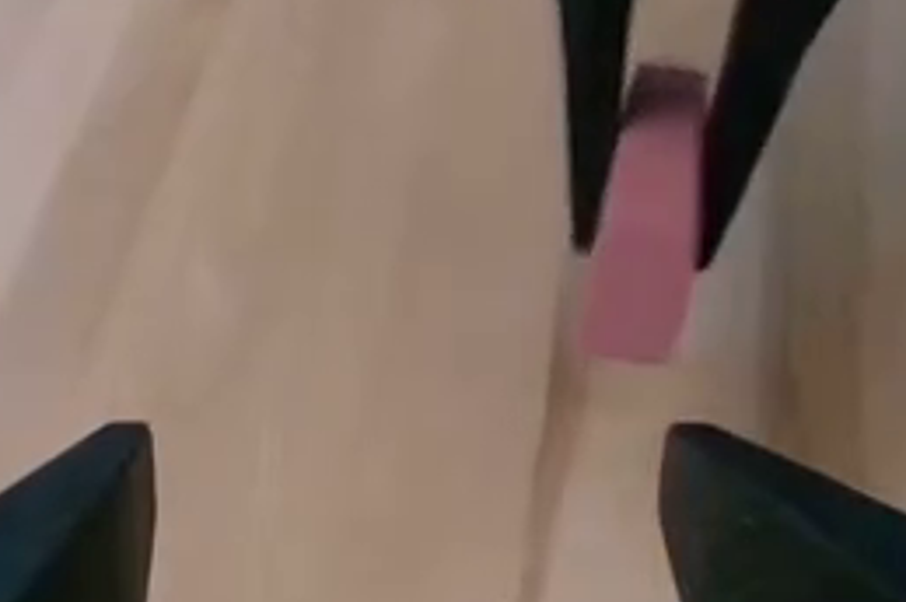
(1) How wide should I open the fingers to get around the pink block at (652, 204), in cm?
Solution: 1.4 cm.
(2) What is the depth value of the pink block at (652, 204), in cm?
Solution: 18.0 cm.
